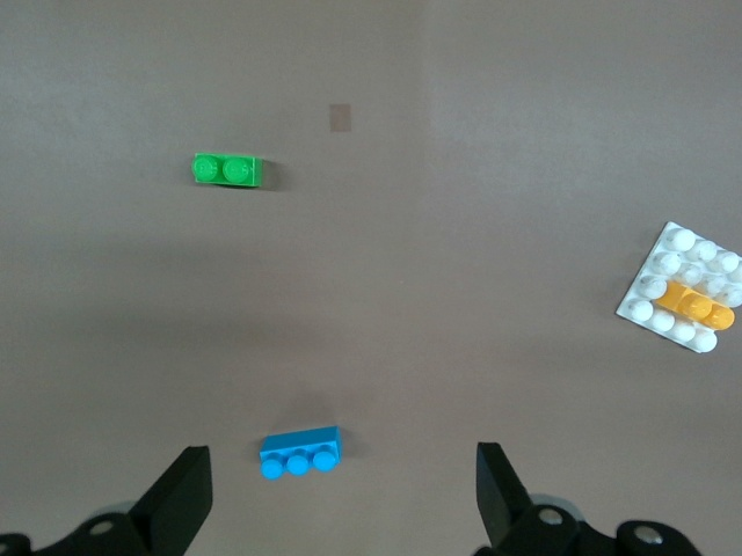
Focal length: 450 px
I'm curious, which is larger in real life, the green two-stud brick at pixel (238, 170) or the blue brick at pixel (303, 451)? blue brick
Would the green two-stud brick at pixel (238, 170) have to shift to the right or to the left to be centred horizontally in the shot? right
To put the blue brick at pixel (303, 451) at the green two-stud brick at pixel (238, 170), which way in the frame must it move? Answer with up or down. up
